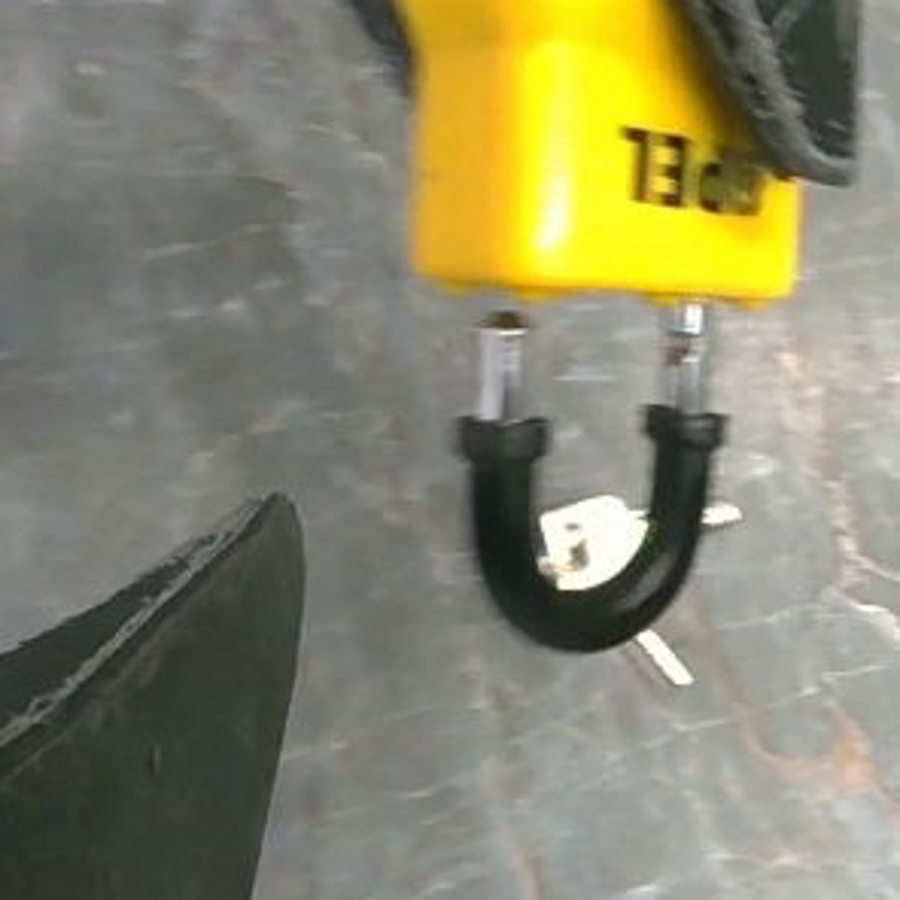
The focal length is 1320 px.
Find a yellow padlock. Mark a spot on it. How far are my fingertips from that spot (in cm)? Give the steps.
Where the fingertips would meet: pixel (605, 531), depth ≈ 14.9 cm
Yellow padlock: pixel (597, 186), depth ≈ 13.1 cm
Ahead = object depth - fingertip depth = 13.1 - 14.9 = -1.8 cm
Right of the fingertips ≈ -0.1 cm
Down from the fingertips ≈ -3.6 cm
Distance = √(ahead² + right² + down²) = √((-1.8)² + (-0.1)² + (-3.6)²) = 4.0 cm
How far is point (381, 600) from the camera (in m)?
0.278
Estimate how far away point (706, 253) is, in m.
0.141
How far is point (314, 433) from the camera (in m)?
0.285
